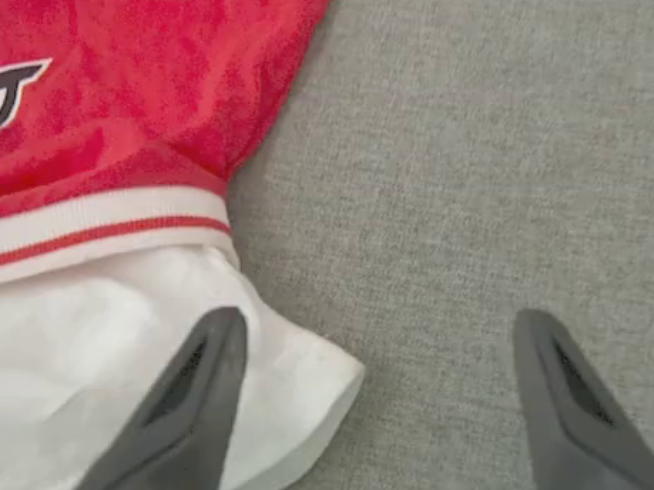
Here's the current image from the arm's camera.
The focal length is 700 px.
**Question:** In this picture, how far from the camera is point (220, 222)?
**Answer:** Approximately 0.176 m.

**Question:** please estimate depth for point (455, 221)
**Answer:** Approximately 0.182 m.

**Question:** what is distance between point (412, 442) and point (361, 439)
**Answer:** Approximately 0.012 m.

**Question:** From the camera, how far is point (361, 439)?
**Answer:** Approximately 0.163 m.

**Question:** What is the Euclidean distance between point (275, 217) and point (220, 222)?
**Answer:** Approximately 0.021 m.

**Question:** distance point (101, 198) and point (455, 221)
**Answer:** Approximately 0.087 m.

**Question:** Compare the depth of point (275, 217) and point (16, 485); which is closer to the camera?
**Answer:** Point (16, 485).

